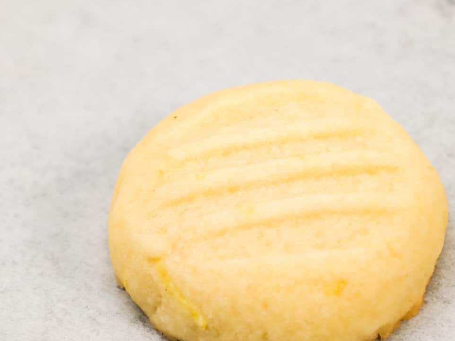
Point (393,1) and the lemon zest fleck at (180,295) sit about 8.4 centimetres from each other.
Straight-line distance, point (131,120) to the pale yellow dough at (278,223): 4.9 centimetres.
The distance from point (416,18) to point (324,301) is 7.6 centimetres.
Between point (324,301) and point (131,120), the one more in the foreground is point (324,301).
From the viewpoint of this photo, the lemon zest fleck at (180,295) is 22.5 centimetres away.
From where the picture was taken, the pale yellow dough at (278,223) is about 22.7 centimetres away.
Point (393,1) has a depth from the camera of 28.2 centimetres.
